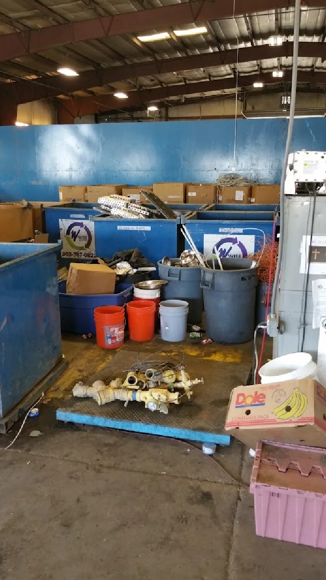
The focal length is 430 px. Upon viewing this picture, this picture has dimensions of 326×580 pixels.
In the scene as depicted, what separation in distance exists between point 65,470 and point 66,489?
0.47 feet

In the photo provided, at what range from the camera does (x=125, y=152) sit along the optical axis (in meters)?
8.45

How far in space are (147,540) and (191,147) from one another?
740cm

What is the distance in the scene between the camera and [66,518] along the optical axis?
188cm

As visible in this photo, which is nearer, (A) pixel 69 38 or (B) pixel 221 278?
(B) pixel 221 278

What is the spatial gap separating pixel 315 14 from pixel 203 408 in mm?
8064

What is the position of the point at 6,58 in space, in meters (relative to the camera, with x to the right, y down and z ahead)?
(-2.71, -4.02, 7.48)

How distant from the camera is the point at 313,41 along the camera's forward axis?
9373mm

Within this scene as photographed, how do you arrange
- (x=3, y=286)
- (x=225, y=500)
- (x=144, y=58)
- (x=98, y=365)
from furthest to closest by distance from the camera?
(x=144, y=58) → (x=98, y=365) → (x=3, y=286) → (x=225, y=500)

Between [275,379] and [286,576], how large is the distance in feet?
2.66

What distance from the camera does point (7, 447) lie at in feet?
7.84

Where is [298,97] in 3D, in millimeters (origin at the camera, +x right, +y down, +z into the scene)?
(4233, -6014, 13462)

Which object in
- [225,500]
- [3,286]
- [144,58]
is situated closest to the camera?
[225,500]

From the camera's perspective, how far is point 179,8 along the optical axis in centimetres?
656

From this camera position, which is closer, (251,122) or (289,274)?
(289,274)

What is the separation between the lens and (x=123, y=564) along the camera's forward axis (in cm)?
165

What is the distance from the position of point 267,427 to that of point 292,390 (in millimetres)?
203

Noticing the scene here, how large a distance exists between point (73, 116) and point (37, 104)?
108cm

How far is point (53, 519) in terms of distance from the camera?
1879 millimetres

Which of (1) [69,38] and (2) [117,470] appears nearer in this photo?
(2) [117,470]

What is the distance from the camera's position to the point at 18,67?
401 inches

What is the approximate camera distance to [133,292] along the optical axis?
13.5 feet

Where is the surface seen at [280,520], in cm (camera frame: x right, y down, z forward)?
(47, 93, 172)
